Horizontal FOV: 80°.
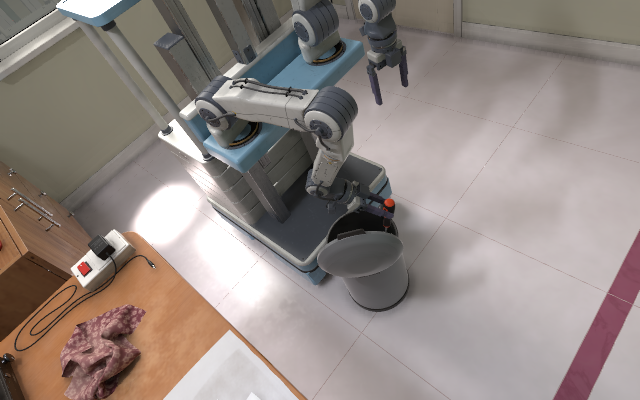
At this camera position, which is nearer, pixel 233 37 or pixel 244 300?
pixel 233 37

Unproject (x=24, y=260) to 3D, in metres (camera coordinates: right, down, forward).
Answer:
(-0.796, 0.163, 1.038)

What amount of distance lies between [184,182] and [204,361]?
1.689 meters

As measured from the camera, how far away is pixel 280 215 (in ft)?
5.117

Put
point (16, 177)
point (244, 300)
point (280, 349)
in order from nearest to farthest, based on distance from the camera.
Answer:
point (280, 349), point (244, 300), point (16, 177)

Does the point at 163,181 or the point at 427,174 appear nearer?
the point at 427,174

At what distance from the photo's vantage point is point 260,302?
1656mm

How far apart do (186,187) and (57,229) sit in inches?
30.41

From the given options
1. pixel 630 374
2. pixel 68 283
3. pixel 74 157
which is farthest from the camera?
pixel 74 157

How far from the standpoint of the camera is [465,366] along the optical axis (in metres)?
1.289

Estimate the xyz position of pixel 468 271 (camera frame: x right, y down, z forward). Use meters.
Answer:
(0.570, 0.274, 1.478)

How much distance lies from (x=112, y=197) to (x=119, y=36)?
64.09 inches

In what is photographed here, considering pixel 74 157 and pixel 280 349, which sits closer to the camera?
pixel 280 349

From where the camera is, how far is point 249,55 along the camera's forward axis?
1.089m

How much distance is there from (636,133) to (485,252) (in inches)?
33.54

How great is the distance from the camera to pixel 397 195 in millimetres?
1786

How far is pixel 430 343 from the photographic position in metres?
1.363

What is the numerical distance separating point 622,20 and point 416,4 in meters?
1.093

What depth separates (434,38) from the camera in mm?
2426

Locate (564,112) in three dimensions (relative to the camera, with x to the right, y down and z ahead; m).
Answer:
(1.141, -0.408, 1.797)

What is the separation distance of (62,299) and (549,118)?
2.011 m

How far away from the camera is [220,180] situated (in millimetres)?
1411

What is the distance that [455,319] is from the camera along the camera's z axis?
4.552ft
